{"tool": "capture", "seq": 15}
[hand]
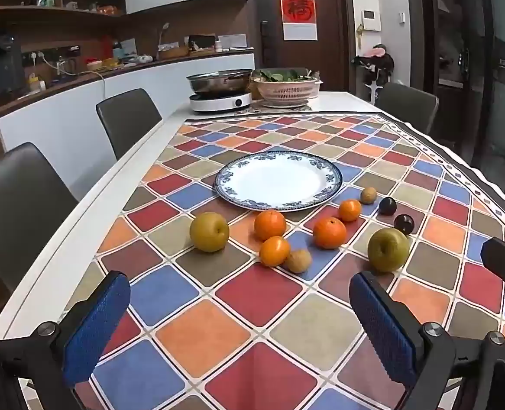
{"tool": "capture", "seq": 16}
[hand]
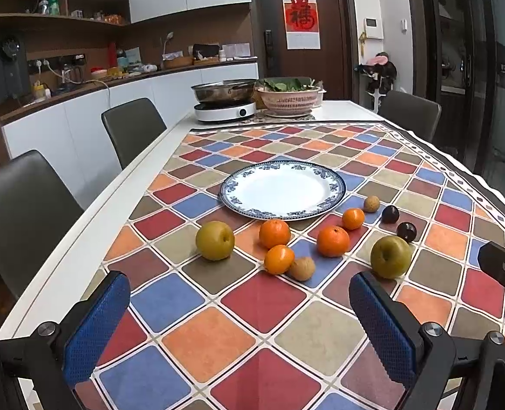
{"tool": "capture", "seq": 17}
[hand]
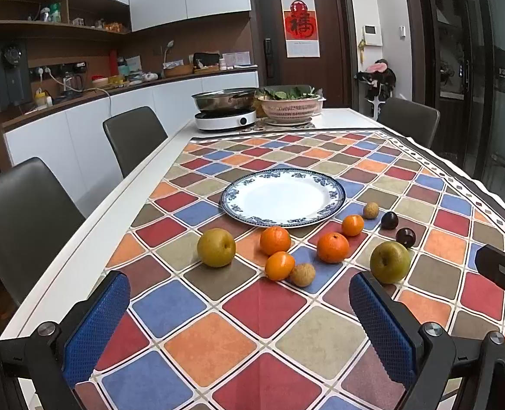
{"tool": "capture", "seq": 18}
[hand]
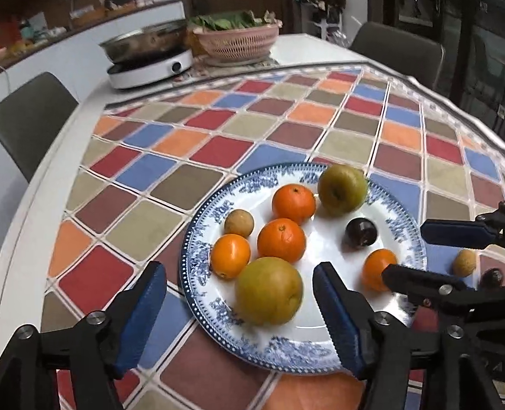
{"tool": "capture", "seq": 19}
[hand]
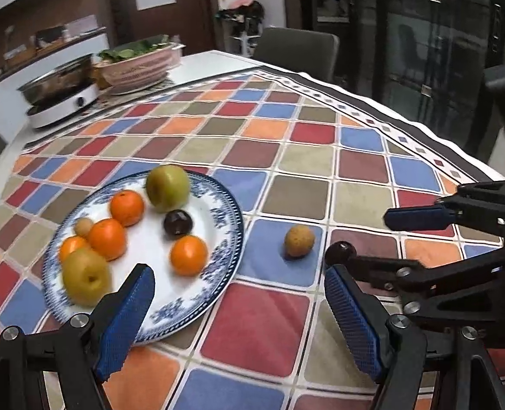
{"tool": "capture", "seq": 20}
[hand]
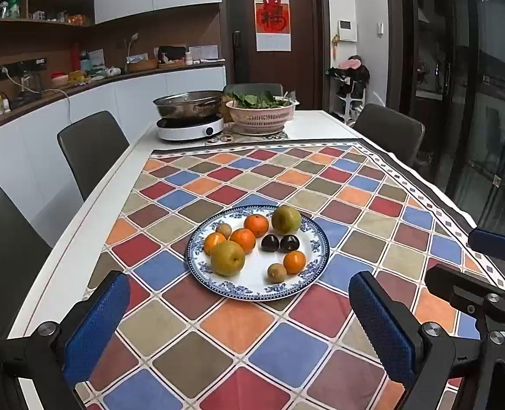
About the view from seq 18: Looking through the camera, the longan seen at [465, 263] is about 18 cm away.
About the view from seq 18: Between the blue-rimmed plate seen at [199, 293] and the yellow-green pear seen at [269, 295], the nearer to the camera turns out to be the yellow-green pear.
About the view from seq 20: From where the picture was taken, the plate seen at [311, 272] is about 35 cm away.
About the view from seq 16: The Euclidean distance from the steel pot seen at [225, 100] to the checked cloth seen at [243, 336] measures 88 cm.
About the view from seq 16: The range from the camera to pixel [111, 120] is 87 cm.
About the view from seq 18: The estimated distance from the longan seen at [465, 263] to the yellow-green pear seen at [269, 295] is 18 cm.
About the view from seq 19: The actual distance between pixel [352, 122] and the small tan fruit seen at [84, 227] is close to 42 cm.
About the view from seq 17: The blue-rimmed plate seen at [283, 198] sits 47 cm from the camera.
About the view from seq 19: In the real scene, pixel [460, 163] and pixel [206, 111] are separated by 45 cm, point to point.
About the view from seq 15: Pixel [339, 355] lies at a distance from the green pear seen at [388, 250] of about 12 cm.
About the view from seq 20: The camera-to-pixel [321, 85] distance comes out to 230 cm.
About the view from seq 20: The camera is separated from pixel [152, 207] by 53 cm.
